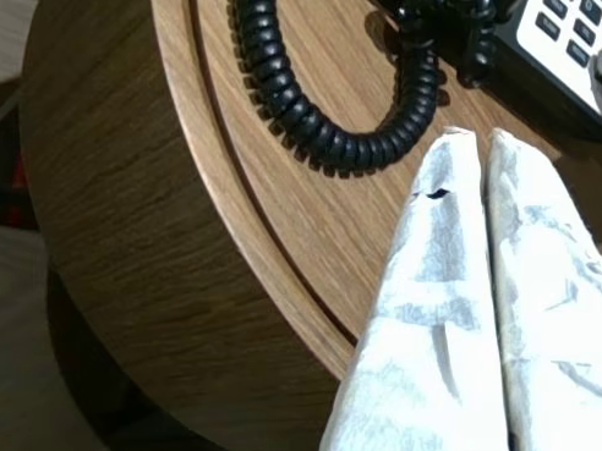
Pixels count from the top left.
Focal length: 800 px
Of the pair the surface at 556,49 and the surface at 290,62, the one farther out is the surface at 556,49.
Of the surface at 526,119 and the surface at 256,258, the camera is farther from the surface at 526,119.
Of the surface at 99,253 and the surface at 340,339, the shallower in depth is the surface at 340,339.
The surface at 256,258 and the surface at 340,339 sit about 4.5 centimeters from each other.
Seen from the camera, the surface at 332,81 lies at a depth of 31.9 centimeters.
